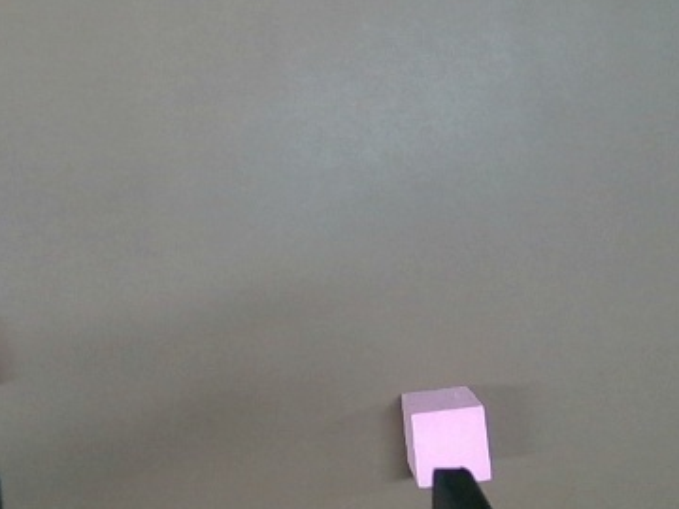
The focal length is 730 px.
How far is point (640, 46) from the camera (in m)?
0.629
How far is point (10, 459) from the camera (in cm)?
66.7
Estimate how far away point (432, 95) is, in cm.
63.9
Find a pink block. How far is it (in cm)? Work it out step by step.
Pixel: (444, 432)
Edge pixels: (406, 441), (487, 432)
Apparent size = √((487 − 406)² + (441 − 432)²) = 81 px
Actual size ≈ 6.7 cm
Depth = focal length × actual size / apparent size = 730 × 6.7 / 81 = 60.4 cm
